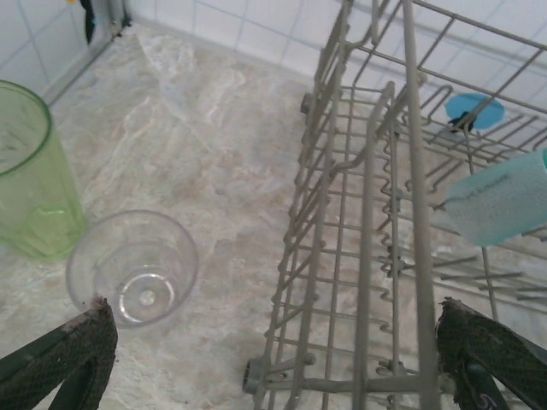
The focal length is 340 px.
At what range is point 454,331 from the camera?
0.088m

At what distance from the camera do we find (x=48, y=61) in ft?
1.401

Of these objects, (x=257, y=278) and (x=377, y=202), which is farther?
(x=377, y=202)

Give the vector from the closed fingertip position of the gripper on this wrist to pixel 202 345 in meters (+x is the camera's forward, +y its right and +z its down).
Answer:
(0.194, -0.062, 0.088)

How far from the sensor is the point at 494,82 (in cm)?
47.2

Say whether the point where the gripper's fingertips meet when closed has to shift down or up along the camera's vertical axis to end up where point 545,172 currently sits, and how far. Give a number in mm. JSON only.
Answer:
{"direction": "up", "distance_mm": 61}

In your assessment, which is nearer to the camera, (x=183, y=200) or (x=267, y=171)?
(x=183, y=200)

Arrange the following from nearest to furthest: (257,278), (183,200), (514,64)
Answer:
(257,278) < (183,200) < (514,64)

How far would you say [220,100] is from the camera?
0.444 metres

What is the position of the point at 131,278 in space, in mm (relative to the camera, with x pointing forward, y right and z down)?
(301, -127, 64)

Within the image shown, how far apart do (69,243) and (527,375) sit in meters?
0.323

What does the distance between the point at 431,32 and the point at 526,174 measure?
25.5 cm

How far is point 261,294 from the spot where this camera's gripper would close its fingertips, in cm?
23.4

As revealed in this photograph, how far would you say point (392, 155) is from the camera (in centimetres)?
44.1

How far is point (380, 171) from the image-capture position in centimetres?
43.8

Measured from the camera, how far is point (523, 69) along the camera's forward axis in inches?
17.52

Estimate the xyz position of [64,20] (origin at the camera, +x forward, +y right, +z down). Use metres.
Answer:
(0.431, -0.271, -0.242)

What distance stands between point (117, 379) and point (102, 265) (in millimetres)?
93

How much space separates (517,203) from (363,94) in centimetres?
29.1

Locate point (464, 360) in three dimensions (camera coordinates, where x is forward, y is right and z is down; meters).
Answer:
(0.084, 0.048, 0.039)

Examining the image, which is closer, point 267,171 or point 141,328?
point 141,328

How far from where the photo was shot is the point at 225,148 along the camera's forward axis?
405 millimetres

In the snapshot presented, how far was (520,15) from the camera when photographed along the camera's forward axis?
0.401 metres

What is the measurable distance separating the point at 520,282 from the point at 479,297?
7.1cm

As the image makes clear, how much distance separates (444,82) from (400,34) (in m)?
0.103

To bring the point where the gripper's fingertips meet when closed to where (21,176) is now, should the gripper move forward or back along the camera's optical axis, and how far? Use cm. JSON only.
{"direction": "forward", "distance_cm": 9.7}

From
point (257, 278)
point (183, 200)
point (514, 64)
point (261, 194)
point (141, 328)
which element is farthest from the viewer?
point (514, 64)
